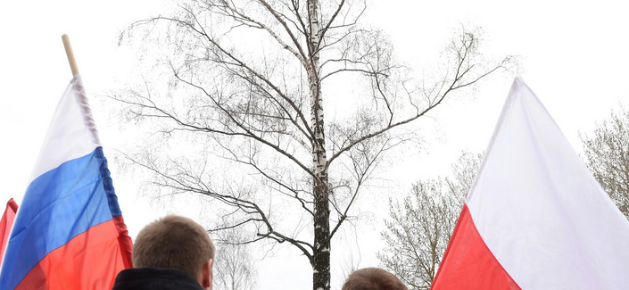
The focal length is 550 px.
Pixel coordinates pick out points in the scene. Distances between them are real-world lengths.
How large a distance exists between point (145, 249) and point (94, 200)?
132cm

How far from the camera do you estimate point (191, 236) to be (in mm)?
2007

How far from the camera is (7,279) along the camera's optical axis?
2812 millimetres

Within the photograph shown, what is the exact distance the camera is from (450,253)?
309 centimetres

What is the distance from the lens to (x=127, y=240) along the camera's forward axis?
3.01 m

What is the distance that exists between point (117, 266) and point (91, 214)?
34cm

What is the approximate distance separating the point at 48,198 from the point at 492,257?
2479 millimetres

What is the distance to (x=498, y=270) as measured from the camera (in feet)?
9.58

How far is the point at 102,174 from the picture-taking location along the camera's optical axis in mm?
3170

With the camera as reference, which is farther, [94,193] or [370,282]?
[94,193]

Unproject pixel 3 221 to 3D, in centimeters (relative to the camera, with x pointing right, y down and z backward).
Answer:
(-240, 59, -424)

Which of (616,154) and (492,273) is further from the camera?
(616,154)

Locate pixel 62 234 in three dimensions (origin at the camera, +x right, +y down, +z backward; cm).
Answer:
(-139, 49, -301)

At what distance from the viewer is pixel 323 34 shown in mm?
8684

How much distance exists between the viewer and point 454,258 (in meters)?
3.07

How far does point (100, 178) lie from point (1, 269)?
68cm

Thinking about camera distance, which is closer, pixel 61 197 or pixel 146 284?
pixel 146 284

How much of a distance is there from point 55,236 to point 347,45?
22.2ft

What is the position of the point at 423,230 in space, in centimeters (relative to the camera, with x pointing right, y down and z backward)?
(439, 345, -2205)

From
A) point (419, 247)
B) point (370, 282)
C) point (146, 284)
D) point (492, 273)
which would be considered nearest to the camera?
point (146, 284)

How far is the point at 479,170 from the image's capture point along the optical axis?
10.4ft

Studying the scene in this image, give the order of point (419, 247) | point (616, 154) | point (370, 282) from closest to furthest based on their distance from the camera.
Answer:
1. point (370, 282)
2. point (616, 154)
3. point (419, 247)

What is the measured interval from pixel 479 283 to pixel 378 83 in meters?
6.22
